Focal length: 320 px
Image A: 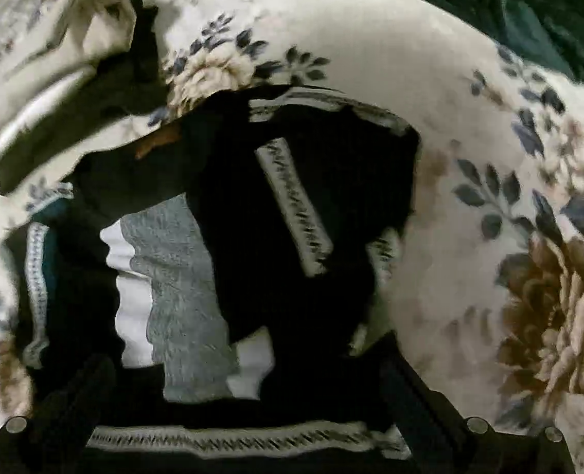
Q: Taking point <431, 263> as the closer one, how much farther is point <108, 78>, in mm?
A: 41 millimetres
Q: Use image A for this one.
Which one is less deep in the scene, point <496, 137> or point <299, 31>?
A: point <496, 137>
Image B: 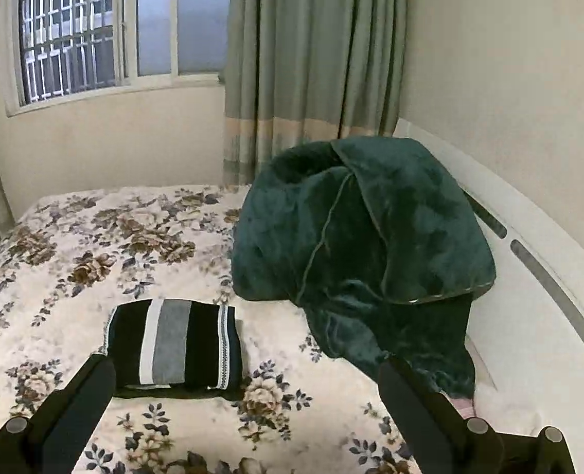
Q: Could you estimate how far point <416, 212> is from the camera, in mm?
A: 868 millimetres
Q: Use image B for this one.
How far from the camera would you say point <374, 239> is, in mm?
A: 929 millimetres
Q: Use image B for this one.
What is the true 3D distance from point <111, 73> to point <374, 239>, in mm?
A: 1660 millimetres
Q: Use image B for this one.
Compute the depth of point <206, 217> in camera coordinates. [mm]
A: 1245 millimetres
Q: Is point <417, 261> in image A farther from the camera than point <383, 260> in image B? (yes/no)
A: no
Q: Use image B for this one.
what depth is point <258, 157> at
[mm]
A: 1604 millimetres
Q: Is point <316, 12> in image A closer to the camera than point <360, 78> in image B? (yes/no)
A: yes
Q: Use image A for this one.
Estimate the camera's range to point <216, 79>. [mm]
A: 268 millimetres
